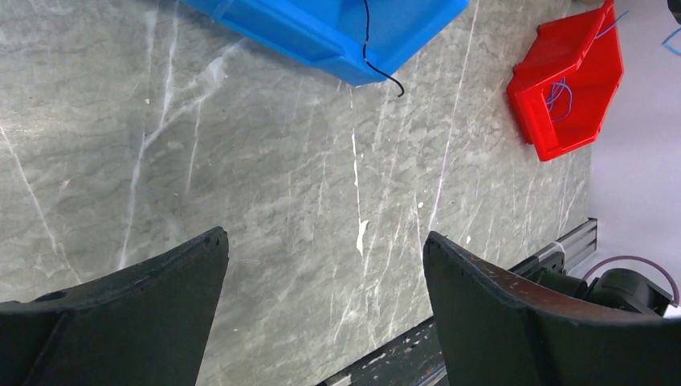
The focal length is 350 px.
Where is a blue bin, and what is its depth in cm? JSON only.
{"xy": [313, 30], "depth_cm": 20.0}
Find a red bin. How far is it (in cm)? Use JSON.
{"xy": [575, 55], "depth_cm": 39.7}
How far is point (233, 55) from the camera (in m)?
0.231
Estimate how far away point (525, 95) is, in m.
0.412
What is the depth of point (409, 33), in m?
0.211
